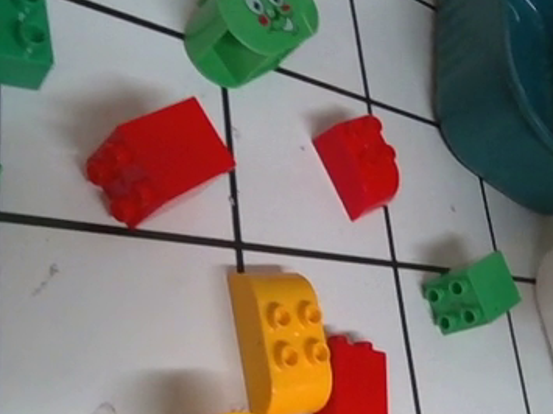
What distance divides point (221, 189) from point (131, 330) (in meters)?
0.08

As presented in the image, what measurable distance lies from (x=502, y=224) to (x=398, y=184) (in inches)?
4.86

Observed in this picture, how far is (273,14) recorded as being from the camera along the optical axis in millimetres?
291

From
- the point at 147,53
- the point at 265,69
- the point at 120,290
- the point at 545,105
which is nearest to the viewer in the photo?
the point at 120,290

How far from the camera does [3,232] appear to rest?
0.705ft

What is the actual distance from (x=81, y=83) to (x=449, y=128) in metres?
0.23

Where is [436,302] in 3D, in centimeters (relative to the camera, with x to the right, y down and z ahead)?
(8.7, 5.2, 32.7)

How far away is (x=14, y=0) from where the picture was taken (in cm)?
22.6

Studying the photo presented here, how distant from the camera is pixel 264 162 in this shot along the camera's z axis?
0.30 m

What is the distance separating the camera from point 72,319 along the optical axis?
21.7cm

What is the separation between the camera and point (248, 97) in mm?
308

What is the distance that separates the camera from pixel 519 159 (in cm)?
37.4

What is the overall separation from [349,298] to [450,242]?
9.9 cm

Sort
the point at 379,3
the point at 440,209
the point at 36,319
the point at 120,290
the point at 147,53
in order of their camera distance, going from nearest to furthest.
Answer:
the point at 36,319, the point at 120,290, the point at 147,53, the point at 440,209, the point at 379,3

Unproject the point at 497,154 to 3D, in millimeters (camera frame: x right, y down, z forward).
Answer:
(137, -32, 379)

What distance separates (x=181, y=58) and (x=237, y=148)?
0.156ft

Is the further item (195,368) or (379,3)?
(379,3)

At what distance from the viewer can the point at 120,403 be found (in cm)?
21.5

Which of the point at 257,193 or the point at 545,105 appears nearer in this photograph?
the point at 257,193

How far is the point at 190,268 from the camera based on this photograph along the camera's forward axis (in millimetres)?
253

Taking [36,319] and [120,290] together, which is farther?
[120,290]

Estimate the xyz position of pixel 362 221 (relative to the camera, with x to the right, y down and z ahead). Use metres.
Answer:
(0.046, 0.008, 0.326)

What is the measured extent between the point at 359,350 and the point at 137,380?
0.10 meters
